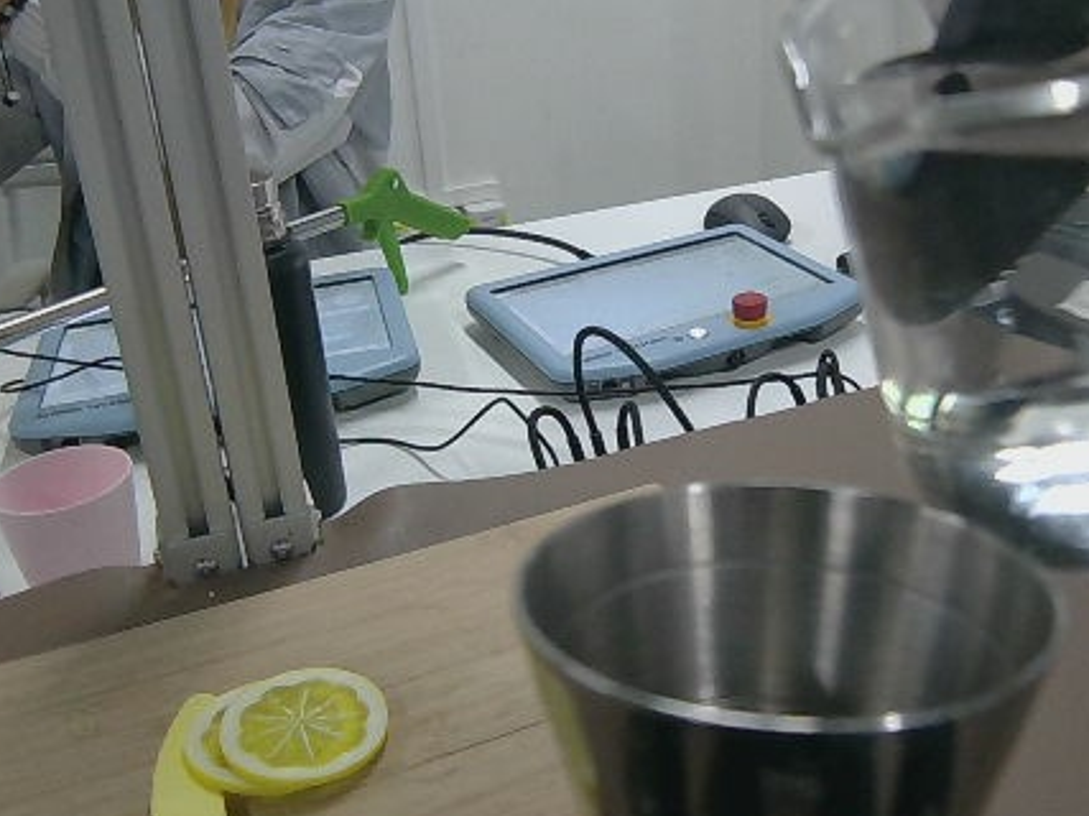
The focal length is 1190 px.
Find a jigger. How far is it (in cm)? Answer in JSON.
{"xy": [791, 679], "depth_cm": 15.1}
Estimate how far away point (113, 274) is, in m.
0.474
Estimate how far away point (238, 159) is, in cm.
47.6
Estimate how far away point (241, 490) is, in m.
0.523
